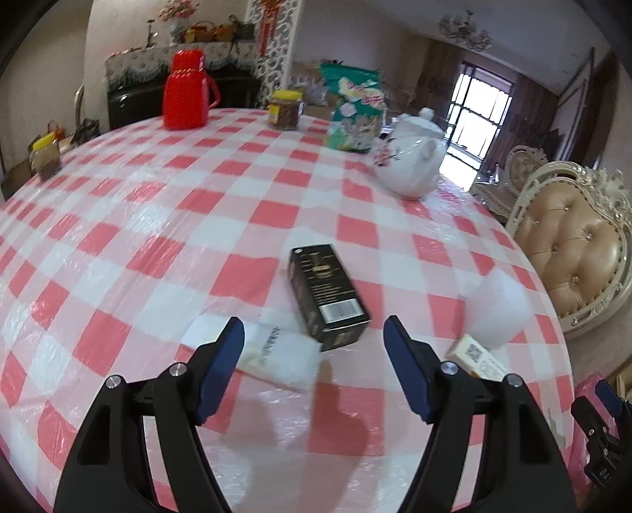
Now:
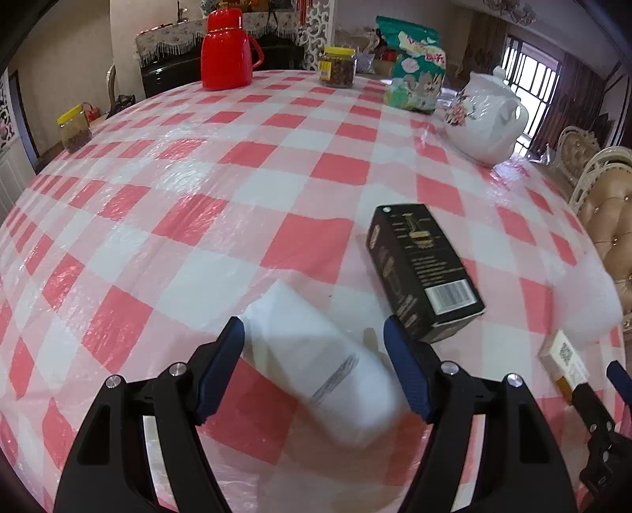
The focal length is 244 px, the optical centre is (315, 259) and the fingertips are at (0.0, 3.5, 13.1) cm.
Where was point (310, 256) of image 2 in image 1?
[245, 286]
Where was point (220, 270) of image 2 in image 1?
[181, 298]
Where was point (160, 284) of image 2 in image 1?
[136, 308]
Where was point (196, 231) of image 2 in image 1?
[161, 267]
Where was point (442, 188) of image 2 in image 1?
[362, 225]
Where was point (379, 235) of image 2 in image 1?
[294, 270]
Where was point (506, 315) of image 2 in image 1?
[411, 325]
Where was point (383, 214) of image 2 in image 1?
[295, 255]
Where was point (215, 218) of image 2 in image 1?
[175, 257]
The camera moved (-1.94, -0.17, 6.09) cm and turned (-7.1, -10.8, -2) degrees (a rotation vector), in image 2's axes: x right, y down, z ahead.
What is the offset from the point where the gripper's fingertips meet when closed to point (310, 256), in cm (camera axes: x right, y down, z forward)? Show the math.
In image 1: (245, 286)
Lens distortion: too large to triangulate
Estimated depth ~ 17.2 cm
Right of the camera = (x - centre x) * depth / focal length = (310 - 315) * 17.2 / 244 = -0.4 cm
Down from the camera = (y - centre y) * depth / focal length = (256 - 259) * 17.2 / 244 = -0.2 cm
Offset = (right, down, depth) - fingertips = (-0.4, -0.2, 17.2) - (0.0, 3.5, 13.1) = (-0.4, -3.7, 4.1) cm
Between the fingers? no
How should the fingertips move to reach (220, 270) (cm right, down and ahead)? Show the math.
In image 1: (181, 298)
Lens distortion: too large to triangulate
Estimated depth ~ 16.0 cm
Right of the camera ~ -6.6 cm
Down from the camera ~ 0.8 cm
Offset = (right, down, depth) - fingertips = (-6.6, 0.8, 16.0) - (0.0, 3.5, 13.1) = (-6.6, -2.7, 2.9) cm
Between the fingers? no
